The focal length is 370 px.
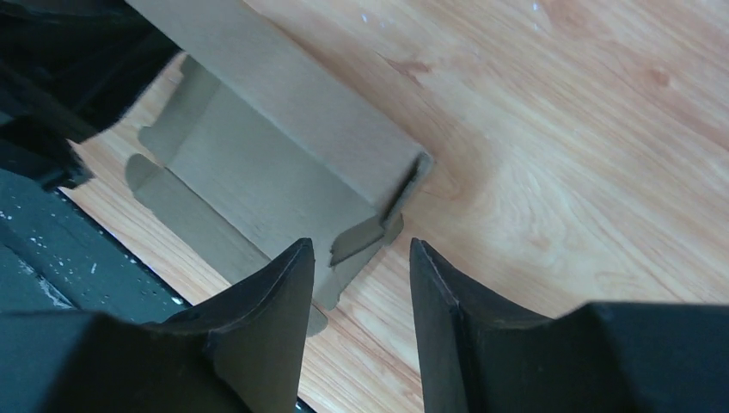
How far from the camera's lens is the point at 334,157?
11.3 cm

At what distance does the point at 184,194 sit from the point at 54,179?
83 mm

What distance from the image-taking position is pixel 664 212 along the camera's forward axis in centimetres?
17.1

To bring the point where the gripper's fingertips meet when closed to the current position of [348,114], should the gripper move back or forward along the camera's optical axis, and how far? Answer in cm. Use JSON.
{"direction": "back", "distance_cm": 3.4}

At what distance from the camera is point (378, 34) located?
191mm

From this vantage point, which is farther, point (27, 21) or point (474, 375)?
point (27, 21)

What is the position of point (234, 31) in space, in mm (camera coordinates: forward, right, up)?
(119, -41, 56)

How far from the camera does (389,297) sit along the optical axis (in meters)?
0.21

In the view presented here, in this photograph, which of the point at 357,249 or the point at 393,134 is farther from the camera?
the point at 357,249

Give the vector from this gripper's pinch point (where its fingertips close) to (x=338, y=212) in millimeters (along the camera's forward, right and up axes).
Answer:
(62, -7, 14)

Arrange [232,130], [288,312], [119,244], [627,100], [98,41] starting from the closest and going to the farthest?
[288,312]
[98,41]
[627,100]
[232,130]
[119,244]

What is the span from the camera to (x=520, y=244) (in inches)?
7.46

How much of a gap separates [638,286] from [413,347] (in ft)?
0.39

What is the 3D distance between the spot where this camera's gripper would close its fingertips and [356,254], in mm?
61

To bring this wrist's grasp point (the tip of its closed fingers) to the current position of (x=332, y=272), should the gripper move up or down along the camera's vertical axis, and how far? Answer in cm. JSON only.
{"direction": "down", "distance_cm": 2.2}

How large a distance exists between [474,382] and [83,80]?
0.17 meters

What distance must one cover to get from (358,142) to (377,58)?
98mm

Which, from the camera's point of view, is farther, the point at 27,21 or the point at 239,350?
the point at 27,21

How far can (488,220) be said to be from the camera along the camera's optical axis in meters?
0.19

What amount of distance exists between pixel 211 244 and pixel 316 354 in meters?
0.09

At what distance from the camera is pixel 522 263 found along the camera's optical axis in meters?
0.19

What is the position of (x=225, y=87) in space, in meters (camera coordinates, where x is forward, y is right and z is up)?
(0.217, -0.080, 0.069)

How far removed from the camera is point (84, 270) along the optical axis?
10.43 inches

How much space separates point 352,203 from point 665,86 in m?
0.16

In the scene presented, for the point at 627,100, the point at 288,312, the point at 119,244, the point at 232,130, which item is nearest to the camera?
the point at 288,312

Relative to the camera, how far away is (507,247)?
0.627 feet

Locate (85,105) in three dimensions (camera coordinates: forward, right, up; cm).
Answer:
(15.0, -11.3, 4.1)
